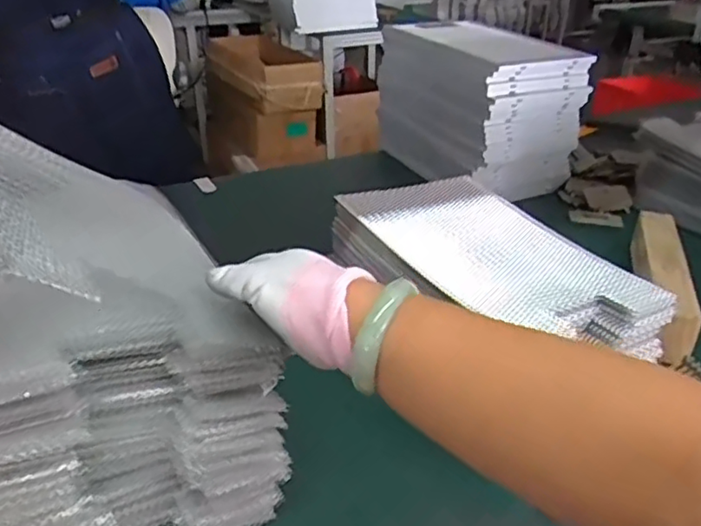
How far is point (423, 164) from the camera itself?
3.713 ft

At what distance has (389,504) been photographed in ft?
1.726

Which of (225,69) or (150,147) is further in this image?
(225,69)

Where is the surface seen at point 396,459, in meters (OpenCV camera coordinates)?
(0.040, 0.168, 0.530)

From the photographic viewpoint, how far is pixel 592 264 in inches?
24.68

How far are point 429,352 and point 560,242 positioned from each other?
378 mm

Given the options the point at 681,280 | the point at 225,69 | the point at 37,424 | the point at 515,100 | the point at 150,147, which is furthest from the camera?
the point at 225,69

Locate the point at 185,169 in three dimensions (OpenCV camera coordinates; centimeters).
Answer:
(-33.3, -18.9, 129.3)

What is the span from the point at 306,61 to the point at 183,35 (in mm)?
620

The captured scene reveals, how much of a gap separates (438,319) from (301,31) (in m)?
2.300

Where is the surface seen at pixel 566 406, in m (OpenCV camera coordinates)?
(0.110, 0.073, 0.309)

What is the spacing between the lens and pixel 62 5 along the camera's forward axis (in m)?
1.087

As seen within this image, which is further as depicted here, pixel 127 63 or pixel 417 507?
pixel 127 63

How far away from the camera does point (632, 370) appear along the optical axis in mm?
309

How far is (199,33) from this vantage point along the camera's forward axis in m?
2.697

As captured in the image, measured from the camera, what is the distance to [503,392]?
0.326m

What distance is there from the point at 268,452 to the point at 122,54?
3.120 feet

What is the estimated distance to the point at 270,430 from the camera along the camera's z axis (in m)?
0.457

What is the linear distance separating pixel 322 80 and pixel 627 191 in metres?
1.648

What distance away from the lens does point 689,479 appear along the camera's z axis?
273mm

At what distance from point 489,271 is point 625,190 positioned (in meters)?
0.540

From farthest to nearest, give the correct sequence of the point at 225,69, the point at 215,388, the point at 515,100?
the point at 225,69 → the point at 515,100 → the point at 215,388

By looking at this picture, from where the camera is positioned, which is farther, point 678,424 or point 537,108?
point 537,108
